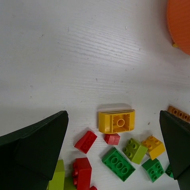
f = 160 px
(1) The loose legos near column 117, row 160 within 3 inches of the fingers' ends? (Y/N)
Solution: N
